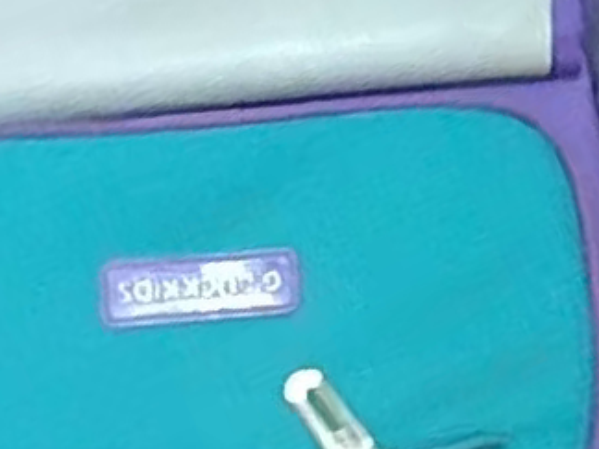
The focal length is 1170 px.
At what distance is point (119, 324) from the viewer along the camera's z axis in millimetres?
362

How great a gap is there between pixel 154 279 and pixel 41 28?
0.345 feet

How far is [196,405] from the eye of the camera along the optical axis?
356mm

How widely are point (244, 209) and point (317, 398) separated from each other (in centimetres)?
6.2

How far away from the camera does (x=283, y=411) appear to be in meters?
0.353

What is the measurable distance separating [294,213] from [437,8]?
3.43 inches

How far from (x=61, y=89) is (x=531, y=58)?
155 millimetres

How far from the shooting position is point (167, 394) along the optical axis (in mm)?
357

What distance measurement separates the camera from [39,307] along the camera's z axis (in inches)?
14.30

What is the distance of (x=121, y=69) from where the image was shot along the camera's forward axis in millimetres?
398

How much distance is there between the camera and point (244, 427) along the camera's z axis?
354 millimetres

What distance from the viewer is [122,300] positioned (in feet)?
1.192

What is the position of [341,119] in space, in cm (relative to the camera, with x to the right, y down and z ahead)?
(1.3, -3.3, 37.2)

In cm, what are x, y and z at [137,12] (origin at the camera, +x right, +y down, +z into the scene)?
(-5.6, -7.4, 41.0)

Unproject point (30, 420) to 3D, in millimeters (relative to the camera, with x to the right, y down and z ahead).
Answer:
(-77, 56, 355)

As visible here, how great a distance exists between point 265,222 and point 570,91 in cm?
11.0

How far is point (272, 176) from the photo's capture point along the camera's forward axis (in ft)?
1.207

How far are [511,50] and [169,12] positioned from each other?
0.390ft
